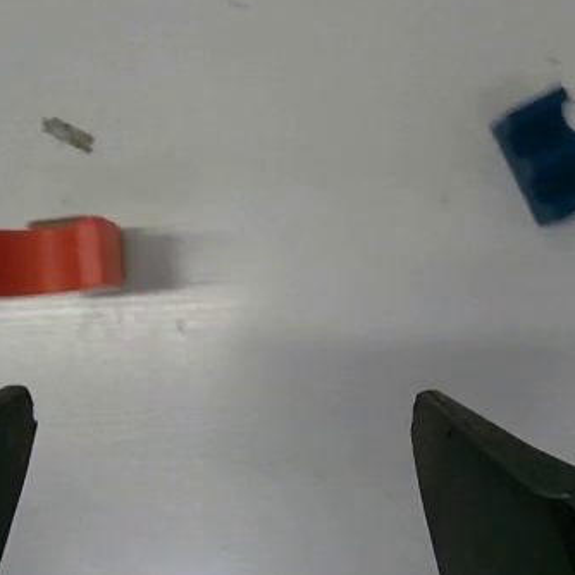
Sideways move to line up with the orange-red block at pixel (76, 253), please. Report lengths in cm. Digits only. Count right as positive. -6.7
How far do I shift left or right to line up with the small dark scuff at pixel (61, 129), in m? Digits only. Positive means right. -0.097
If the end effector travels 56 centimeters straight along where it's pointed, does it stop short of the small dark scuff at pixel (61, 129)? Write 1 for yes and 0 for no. 0
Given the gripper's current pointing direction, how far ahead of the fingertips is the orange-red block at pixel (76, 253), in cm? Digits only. 12.5
